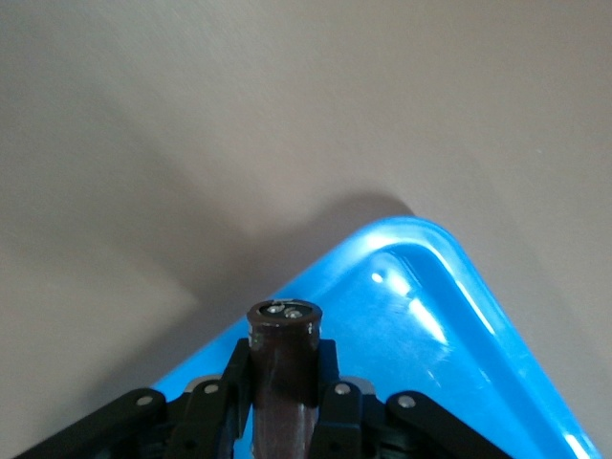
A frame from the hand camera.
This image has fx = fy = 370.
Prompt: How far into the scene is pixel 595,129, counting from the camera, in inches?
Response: Depth: 8.0 in.

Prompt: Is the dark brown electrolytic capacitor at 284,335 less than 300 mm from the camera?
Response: yes

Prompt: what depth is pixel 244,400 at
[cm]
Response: About 13.4 cm.

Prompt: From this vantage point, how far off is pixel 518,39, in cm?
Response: It's about 18.9 cm away.

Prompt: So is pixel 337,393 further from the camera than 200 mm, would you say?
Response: no

